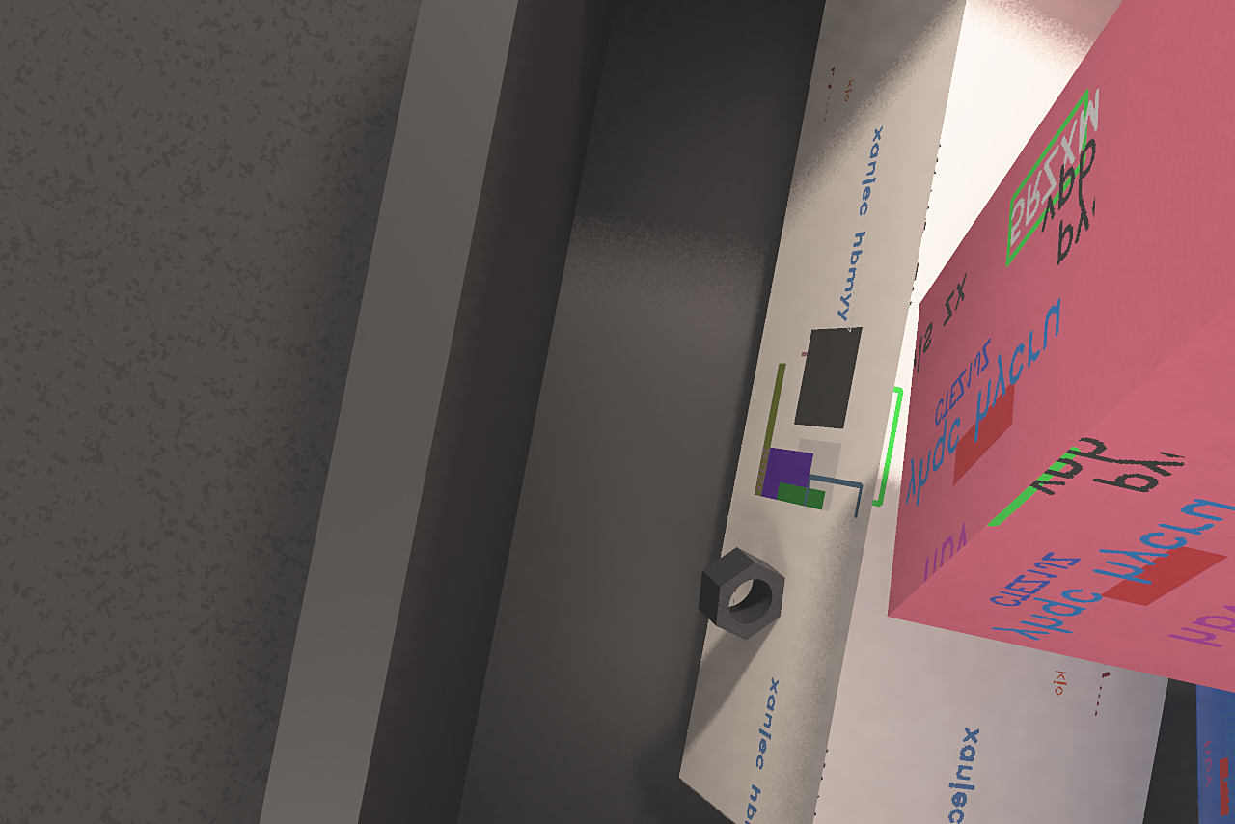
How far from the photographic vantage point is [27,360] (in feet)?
1.227

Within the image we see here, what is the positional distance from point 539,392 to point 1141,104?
0.227m

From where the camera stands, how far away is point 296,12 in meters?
0.375

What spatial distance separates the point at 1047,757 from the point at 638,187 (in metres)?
0.176

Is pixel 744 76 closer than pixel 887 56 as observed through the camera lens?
No

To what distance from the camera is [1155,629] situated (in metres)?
0.200

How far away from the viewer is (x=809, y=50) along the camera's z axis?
0.369 m

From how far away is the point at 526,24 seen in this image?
0.706ft

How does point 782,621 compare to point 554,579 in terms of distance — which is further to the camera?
point 554,579

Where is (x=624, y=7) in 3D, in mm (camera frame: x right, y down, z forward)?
(2, -108, 371)

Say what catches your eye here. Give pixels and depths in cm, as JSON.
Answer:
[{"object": "nut", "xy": [753, 605], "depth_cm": 30.5}]

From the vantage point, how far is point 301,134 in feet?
1.228

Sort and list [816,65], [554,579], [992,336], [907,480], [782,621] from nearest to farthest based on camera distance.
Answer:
1. [992,336]
2. [907,480]
3. [782,621]
4. [816,65]
5. [554,579]

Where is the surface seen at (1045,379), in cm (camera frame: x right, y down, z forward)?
(5.2, -0.4, 16.8)

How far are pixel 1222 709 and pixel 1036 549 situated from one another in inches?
4.21

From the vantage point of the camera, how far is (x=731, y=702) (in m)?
0.318

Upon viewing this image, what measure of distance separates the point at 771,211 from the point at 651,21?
0.060 metres

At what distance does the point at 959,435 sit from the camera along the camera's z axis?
199mm
